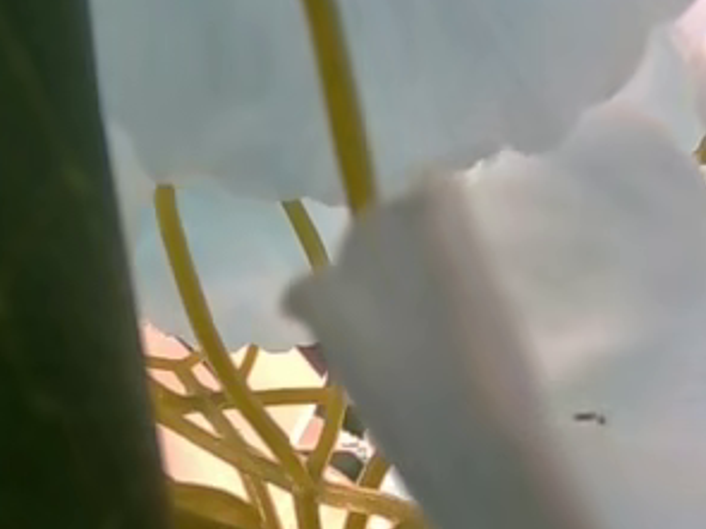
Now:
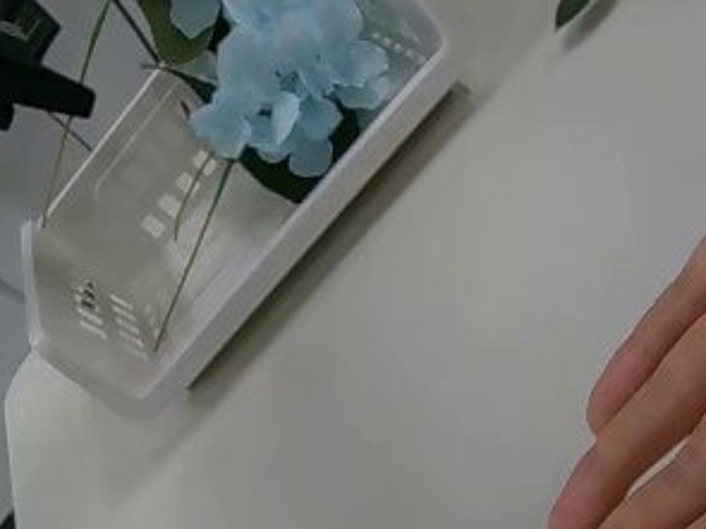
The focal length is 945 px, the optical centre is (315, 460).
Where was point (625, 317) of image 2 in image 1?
out of view
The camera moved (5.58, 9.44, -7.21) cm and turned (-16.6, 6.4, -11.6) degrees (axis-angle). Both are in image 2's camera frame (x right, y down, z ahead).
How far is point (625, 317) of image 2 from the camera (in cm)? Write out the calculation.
Match in image 1: out of view, so can't triangulate
Estimated depth: about 43.6 cm
